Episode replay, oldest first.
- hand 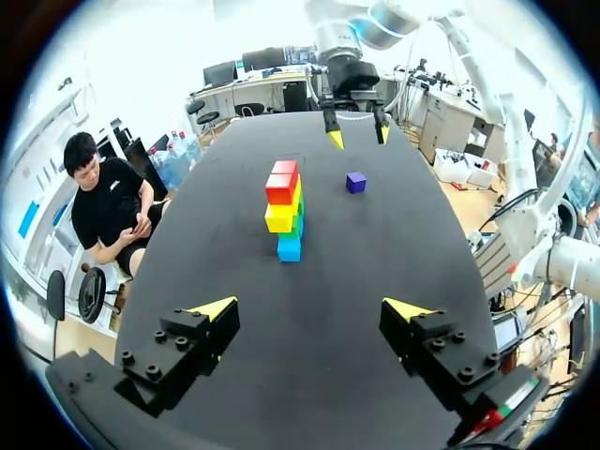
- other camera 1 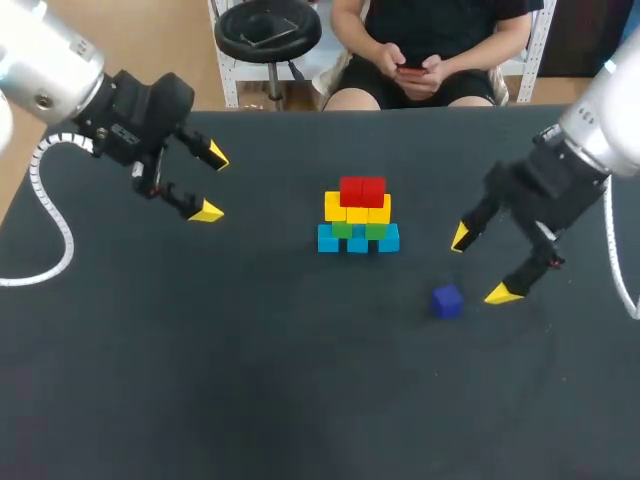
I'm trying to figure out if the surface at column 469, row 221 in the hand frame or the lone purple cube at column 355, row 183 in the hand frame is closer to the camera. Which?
The lone purple cube at column 355, row 183 in the hand frame.
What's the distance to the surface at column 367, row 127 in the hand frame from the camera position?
Approx. 61.6 cm.
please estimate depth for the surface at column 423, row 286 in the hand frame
Approx. 26.2 cm.
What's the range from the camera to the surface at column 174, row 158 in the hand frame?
Approx. 147.5 cm.
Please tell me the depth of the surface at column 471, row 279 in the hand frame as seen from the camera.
Approx. 25.4 cm.
